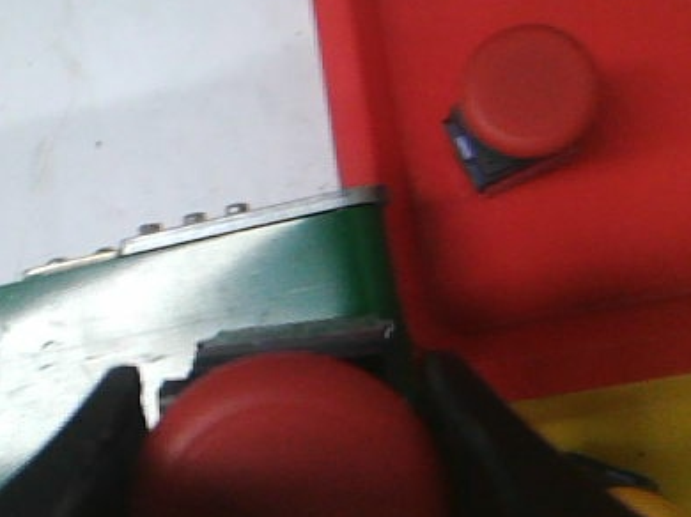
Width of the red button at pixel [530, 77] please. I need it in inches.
1.4 in
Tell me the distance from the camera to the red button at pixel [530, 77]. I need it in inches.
9.5 in
